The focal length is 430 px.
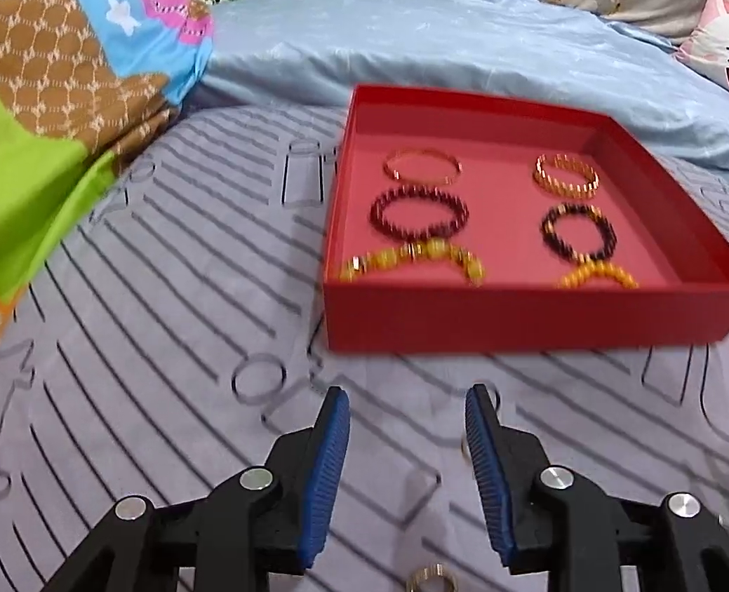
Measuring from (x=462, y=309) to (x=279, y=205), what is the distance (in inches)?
6.48

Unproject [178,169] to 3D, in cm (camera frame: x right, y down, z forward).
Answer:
(-15.6, -10.3, 32.3)

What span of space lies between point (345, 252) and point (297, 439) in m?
0.167

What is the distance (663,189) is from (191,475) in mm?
350

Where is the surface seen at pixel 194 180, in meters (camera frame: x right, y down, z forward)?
(-0.135, -0.089, 0.312)

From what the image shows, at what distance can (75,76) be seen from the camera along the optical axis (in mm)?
327

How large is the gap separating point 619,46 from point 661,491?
1025mm

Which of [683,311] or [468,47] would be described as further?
[468,47]

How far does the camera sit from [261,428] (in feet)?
0.578

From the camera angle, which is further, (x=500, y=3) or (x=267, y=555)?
(x=500, y=3)

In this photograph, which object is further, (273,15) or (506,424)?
(273,15)

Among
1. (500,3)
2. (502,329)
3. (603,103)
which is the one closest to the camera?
(502,329)

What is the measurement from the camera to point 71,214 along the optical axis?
29.4 cm

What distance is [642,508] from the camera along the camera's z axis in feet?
0.212

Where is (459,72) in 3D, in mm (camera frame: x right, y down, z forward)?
(108, -265, 453)

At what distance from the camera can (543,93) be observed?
45.1 cm

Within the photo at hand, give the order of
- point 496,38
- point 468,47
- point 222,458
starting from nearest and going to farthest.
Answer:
point 222,458 < point 468,47 < point 496,38

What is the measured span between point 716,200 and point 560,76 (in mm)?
258

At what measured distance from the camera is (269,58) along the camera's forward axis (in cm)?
45.2

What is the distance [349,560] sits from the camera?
139 millimetres

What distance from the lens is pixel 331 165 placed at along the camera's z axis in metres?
0.330

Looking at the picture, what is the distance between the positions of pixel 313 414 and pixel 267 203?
165 mm

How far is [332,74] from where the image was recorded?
0.460 metres
